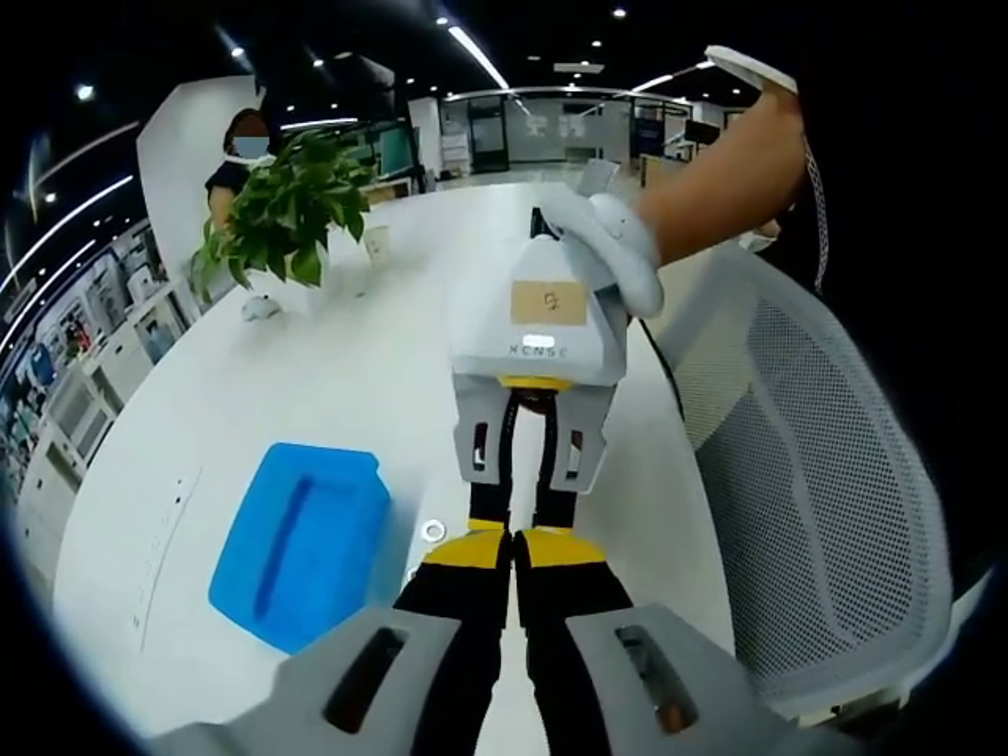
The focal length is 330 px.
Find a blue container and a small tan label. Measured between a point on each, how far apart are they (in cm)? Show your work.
Blue container: at (292, 575), depth ≈ 19.8 cm
Small tan label: at (541, 303), depth ≈ 10.5 cm
Difference in the image plane ≈ 27.1 cm
Depth difference = 19.8 − 10.5 = 9.3 cm
Total distance = √(difference in the image plane² + depth difference²) = √(27.1² + 9.3²) = 28.7 cm
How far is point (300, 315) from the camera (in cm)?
55.6
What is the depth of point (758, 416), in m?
0.25
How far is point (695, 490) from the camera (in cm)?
24.1
